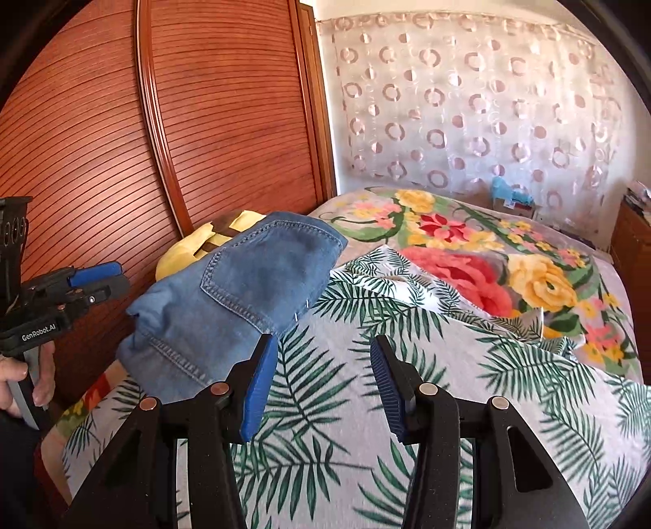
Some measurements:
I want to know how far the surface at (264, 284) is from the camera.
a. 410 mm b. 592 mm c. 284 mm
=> c.
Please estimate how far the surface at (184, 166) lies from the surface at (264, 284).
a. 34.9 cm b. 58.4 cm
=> b.
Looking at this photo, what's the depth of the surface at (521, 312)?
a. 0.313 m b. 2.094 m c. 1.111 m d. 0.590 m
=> d.
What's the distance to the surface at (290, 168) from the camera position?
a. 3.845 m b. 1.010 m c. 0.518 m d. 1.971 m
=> b.
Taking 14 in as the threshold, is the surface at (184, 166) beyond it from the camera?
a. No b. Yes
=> b.
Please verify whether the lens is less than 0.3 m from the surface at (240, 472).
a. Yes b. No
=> a.
